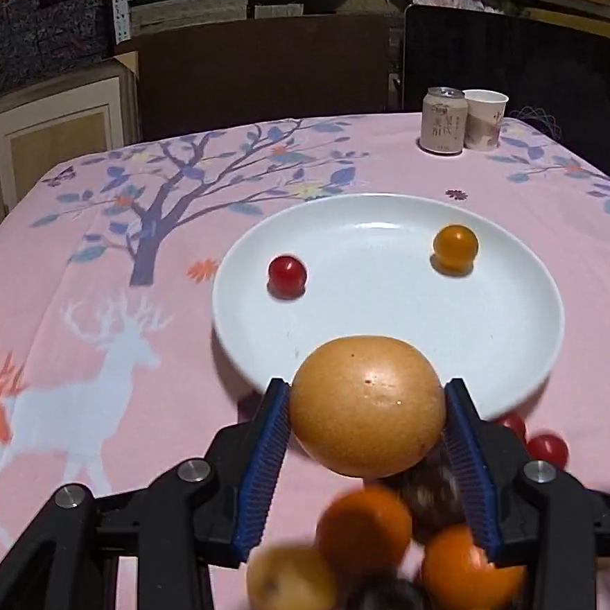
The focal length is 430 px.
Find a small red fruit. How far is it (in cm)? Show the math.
Location: (287, 274)
Opposite edges: (286, 255), (286, 299)
Span in the image = 299 - 255 = 44 px
Real span ≈ 3.4 cm
Depth = focal length · real span / span in the image = 430 · 3.4 / 44 = 33.2 cm
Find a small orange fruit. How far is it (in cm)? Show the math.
Location: (455, 247)
Opposite edges: (456, 224), (456, 274)
Span in the image = 274 - 224 = 50 px
Real span ≈ 4.1 cm
Depth = focal length · real span / span in the image = 430 · 4.1 / 50 = 35.3 cm
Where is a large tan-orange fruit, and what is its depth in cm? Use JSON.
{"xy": [369, 405], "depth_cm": 10.5}
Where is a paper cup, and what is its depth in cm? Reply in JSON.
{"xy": [484, 118], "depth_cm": 57.6}
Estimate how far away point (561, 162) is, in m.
0.581
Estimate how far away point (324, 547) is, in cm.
16.8
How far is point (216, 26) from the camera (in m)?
1.096
